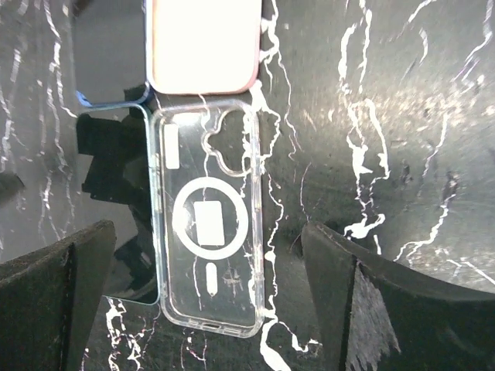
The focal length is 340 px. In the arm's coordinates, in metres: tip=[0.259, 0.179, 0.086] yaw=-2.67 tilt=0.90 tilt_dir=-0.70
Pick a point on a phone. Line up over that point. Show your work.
Phone: pixel (202, 32)
Going straight down, the gripper lands at: (259, 209)
Error right in the picture: about -0.036 m
Error up in the picture: about 0.113 m
Picture right, in the arm's axes = (cos(yaw), sin(yaw)) = (cos(-2.67), sin(-2.67)) = (-0.891, -0.454)
Picture up, in the arm's axes = (-sin(yaw), cos(yaw)) = (0.454, -0.891)
Move = error right * picture right + error up * picture up = -0.036 * (-0.891, -0.454) + 0.113 * (0.454, -0.891) = (0.083, -0.084) m
Target = tip + move = (0.259, 0.179) + (0.083, -0.084) = (0.342, 0.095) m
Length of the move = sqrt(0.083^2 + (-0.084)^2) = 0.118 m
Lined up already (within 0.02 m)? 0.118 >= 0.02, so no
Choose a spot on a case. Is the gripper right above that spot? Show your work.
Case: pixel (206, 196)
Going straight down, the gripper lands at: (259, 209)
Error right in the picture: about -0.038 m
Error up in the picture: about 0.007 m
Picture right, in the arm's axes = (cos(yaw), sin(yaw)) = (cos(-2.67), sin(-2.67)) = (-0.891, -0.454)
Picture up, in the arm's axes = (-sin(yaw), cos(yaw)) = (0.454, -0.891)
Move = error right * picture right + error up * picture up = -0.038 * (-0.891, -0.454) + 0.007 * (0.454, -0.891) = (0.037, 0.011) m
Target = tip + move = (0.259, 0.179) + (0.037, 0.011) = (0.296, 0.190) m
Length of the move = sqrt(0.037^2 + 0.011^2) = 0.039 m
Lined up (within 0.02 m)? 0.039 >= 0.02, so no
